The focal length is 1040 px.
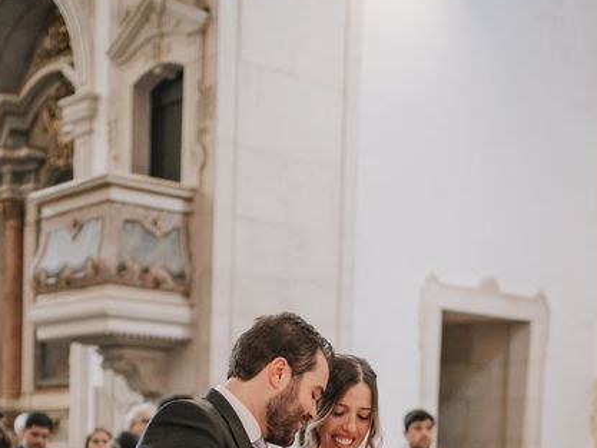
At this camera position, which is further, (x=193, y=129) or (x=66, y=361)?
(x=66, y=361)

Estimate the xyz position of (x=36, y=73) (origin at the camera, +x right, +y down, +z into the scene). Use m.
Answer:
(-2.70, -1.55, 10.67)

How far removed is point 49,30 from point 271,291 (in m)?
4.75

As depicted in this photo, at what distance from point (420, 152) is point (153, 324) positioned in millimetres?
2689

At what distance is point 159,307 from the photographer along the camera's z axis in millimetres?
6990

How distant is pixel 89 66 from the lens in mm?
8557

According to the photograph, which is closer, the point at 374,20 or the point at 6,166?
the point at 374,20

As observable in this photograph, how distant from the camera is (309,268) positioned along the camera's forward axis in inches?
299

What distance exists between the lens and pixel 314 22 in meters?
7.76

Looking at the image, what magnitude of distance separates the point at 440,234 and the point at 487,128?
1148 millimetres

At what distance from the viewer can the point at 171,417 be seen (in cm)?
187

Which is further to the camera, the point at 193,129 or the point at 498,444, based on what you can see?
the point at 498,444

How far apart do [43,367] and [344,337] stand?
171 inches

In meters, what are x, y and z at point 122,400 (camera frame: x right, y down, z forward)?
(-1.35, 1.35, 7.90)

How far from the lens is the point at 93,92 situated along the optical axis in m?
8.45

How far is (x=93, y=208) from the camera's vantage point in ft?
23.3

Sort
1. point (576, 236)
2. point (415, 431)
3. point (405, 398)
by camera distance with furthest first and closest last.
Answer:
point (576, 236), point (405, 398), point (415, 431)

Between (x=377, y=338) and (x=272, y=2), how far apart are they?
2638 millimetres

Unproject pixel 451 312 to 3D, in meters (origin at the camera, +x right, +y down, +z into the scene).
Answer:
(1.31, 0.76, 8.84)

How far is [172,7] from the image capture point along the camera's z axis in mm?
7388

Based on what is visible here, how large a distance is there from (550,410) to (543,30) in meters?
3.47

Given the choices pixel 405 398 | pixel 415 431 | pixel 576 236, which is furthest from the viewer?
pixel 576 236

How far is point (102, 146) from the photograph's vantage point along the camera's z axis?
8388 millimetres
